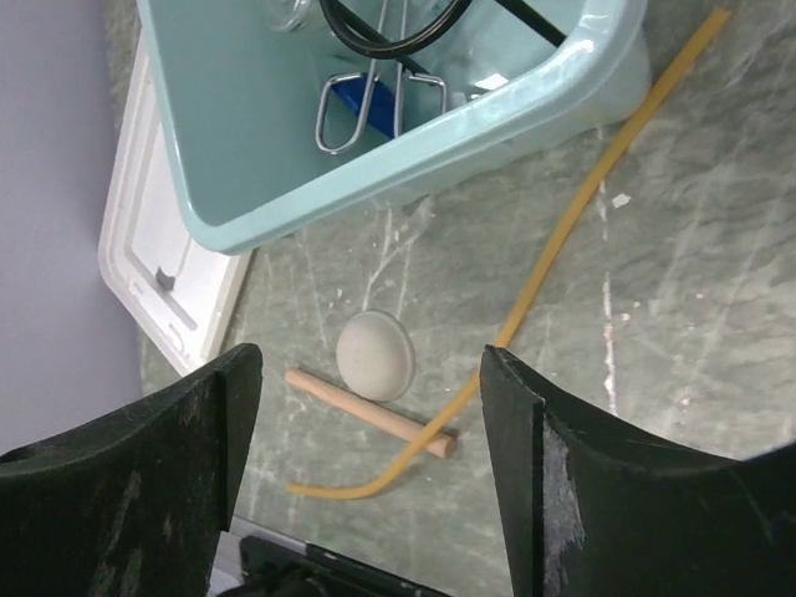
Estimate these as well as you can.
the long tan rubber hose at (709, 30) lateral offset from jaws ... right 6 inches
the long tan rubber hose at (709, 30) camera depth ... 10 inches
